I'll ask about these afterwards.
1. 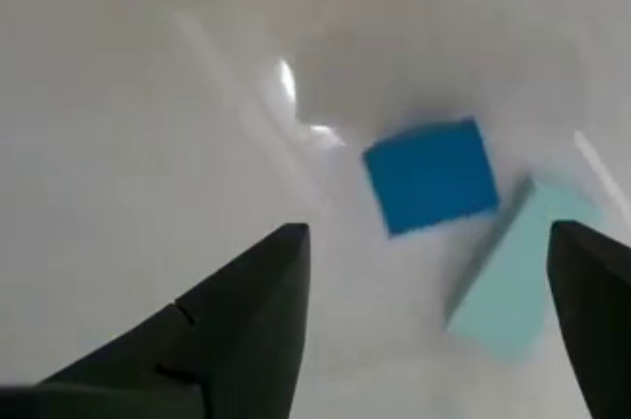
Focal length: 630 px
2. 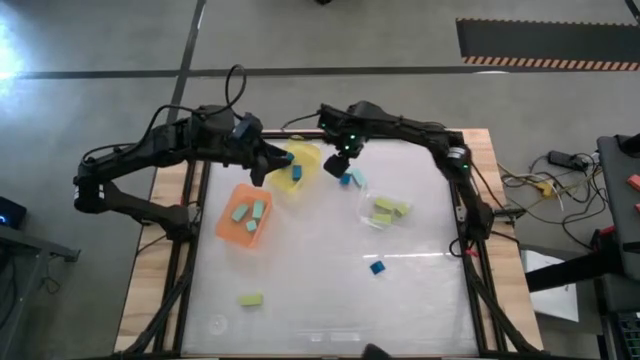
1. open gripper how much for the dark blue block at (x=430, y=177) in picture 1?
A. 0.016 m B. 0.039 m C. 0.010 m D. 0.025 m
B
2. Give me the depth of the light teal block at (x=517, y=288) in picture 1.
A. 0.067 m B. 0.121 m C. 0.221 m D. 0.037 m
C
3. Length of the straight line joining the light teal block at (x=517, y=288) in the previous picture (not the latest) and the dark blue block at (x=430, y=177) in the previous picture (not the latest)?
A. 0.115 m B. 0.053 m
B
